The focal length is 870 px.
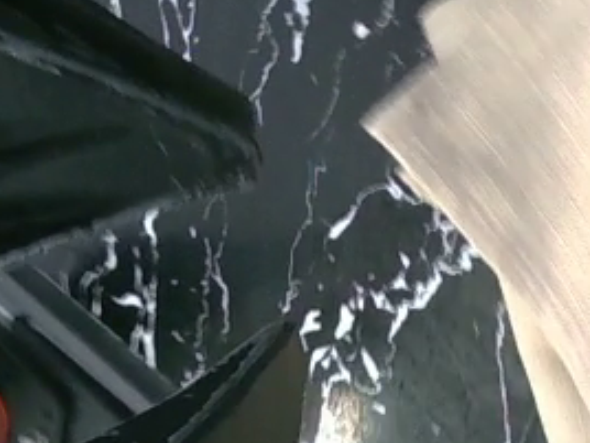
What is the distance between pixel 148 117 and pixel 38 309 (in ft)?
1.041

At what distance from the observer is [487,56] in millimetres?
229

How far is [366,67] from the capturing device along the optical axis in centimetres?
30.9

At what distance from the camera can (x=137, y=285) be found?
43.4 centimetres

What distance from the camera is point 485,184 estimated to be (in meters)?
0.235

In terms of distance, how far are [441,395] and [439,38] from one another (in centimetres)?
13.2

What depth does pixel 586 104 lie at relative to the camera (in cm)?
22.0

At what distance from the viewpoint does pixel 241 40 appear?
13.93 inches

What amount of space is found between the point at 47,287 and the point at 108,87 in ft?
1.008

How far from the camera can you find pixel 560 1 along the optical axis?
21.8 cm

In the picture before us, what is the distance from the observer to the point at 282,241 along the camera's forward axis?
35.6 cm

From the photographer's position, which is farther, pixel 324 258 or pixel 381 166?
pixel 324 258

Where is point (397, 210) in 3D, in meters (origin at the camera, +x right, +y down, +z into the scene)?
(0.037, -0.004, 0.309)

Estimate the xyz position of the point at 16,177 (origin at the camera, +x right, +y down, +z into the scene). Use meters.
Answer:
(-0.064, -0.010, 0.217)

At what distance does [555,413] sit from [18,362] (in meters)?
0.349

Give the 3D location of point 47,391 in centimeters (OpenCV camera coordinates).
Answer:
(-13.2, 9.3, 49.8)

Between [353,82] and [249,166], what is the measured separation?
0.098m

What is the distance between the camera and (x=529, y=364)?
0.856 ft

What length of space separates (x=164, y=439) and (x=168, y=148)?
132 mm
